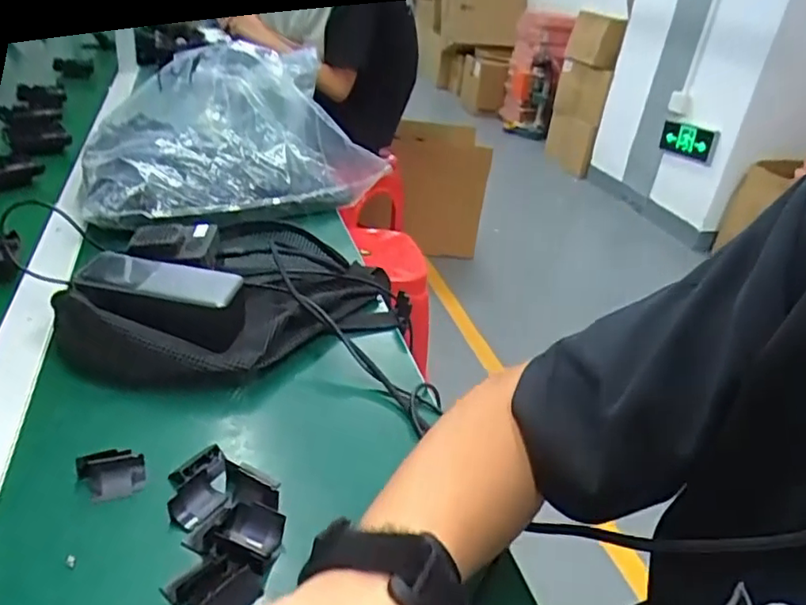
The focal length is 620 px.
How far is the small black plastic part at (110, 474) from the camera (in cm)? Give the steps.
Endpoints: (76, 474), (146, 474)
True span ≈ 4.4 cm
Span in the image = 146 − 76 = 70 px
Distance = focal length × true span ÷ span in the image = 620 × 4.4 ÷ 70 = 39.0 cm
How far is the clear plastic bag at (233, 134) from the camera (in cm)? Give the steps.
Endpoints: (78, 197), (389, 165)
True span ≈ 40.6 cm
Span in the image = √((389 − 78)² + (197 − 165)²) = 313 px
Distance = focal length × true span ÷ span in the image = 620 × 40.6 ÷ 313 = 80.4 cm
